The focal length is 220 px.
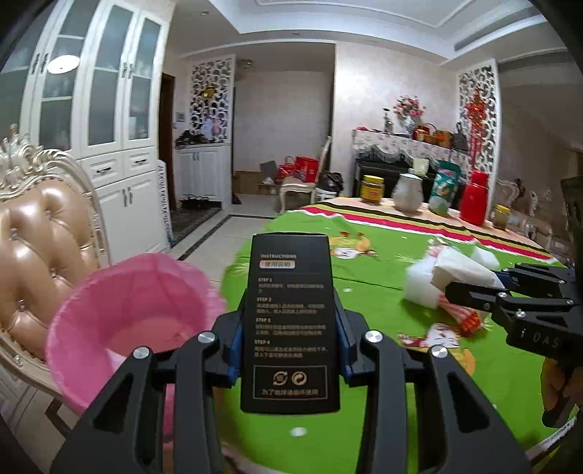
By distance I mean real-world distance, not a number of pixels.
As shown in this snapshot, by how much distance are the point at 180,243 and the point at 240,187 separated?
218.9cm

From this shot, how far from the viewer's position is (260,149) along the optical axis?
396.1 centimetres

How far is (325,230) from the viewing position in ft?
1.871

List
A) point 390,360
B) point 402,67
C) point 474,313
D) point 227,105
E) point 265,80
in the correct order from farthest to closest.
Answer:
point 265,80 → point 227,105 → point 402,67 → point 474,313 → point 390,360

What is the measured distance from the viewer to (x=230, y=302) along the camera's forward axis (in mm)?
307

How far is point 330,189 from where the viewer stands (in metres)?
2.532

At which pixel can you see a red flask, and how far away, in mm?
(473, 202), 729 mm

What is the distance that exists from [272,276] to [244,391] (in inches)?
1.99

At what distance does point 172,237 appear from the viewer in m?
2.097

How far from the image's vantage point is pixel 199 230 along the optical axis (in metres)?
2.476

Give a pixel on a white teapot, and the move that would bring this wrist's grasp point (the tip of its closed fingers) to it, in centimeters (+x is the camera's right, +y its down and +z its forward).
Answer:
(408, 191), offset (44.4, -21.6, 62.2)

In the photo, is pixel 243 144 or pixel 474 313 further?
pixel 243 144

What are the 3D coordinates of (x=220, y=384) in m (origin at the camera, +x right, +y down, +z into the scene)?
(-0.025, 0.051, 0.064)

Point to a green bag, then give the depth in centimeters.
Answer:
[442, 193], 77.8 centimeters

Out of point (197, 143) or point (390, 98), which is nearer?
point (390, 98)

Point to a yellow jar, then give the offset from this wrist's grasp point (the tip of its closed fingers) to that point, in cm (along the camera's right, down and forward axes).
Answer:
[372,187], offset (32.3, -24.1, 70.8)

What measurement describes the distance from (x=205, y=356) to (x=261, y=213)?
3128 millimetres

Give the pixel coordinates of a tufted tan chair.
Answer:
(39, 233)

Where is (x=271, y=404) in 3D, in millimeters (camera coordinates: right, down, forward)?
(-7, 61, 67)

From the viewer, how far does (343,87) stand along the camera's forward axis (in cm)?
232.2

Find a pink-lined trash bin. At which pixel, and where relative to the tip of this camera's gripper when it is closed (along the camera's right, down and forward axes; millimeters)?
(135, 320), offset (-261, 101, 162)

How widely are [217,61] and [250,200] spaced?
246.9 centimetres

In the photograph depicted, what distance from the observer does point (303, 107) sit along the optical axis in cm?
350.1
